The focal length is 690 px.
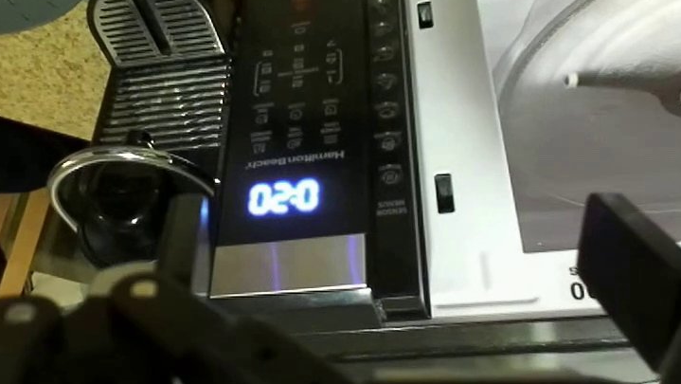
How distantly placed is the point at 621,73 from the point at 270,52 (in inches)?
11.36

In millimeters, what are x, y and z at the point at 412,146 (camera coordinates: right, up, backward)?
(36, 23, -356)

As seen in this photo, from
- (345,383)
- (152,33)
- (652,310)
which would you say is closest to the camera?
(345,383)

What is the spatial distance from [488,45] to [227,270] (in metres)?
0.273

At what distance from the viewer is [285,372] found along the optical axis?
0.089 m

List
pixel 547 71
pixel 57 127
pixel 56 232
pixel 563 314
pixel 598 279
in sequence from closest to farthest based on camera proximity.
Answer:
1. pixel 598 279
2. pixel 563 314
3. pixel 547 71
4. pixel 57 127
5. pixel 56 232

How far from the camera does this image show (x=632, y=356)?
0.336 meters

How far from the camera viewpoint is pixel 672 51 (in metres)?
0.520

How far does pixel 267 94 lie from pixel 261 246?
9.5 cm

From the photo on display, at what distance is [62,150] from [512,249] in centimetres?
80.6

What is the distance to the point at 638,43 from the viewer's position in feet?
1.686

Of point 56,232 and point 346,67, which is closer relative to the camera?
point 346,67

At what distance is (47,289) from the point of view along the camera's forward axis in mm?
1438

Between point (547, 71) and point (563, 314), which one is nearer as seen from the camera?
point (563, 314)

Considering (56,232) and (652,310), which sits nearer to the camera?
(652,310)

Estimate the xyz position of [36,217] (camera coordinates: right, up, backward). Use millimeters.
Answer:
(-489, -42, -1077)

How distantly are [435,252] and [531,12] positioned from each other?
8.64 inches

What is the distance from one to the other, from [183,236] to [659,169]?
0.579m

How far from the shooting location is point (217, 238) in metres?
0.329

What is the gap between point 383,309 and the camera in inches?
12.31

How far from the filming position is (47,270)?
4.435 feet

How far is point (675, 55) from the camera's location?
0.523 m

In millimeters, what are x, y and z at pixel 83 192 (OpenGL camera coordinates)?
(-164, -1, -430)
